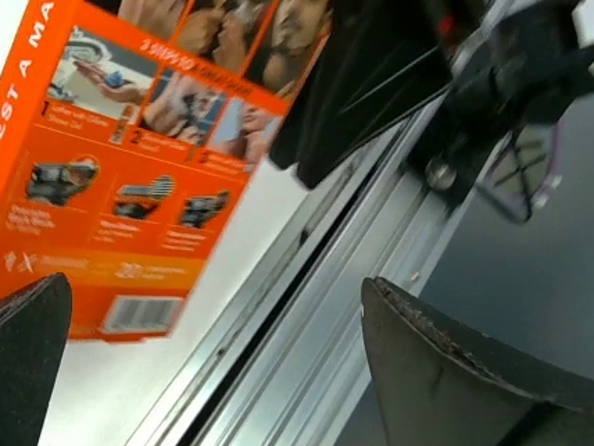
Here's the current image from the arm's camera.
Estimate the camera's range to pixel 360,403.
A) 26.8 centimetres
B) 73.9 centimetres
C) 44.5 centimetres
C) 44.5 centimetres
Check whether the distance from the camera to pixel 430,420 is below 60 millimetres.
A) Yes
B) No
B) No
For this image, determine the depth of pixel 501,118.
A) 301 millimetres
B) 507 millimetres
B) 507 millimetres
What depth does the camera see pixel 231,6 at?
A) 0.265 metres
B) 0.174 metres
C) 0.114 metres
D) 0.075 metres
B) 0.174 metres
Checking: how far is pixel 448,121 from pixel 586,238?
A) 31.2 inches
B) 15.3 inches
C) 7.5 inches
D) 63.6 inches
C) 7.5 inches
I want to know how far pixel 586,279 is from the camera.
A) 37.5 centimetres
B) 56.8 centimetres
B) 56.8 centimetres
